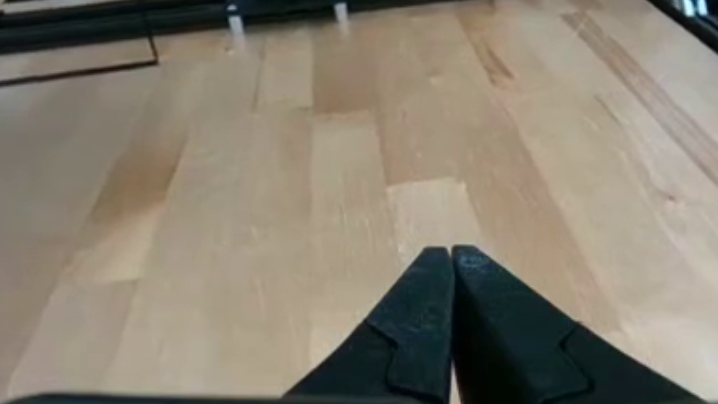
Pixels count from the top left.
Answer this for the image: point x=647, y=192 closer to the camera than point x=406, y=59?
yes
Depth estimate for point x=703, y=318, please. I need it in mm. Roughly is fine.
276 mm
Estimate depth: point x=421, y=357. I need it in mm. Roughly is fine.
66 mm
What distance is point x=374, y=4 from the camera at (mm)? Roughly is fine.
617 mm
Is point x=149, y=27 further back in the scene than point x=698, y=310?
yes
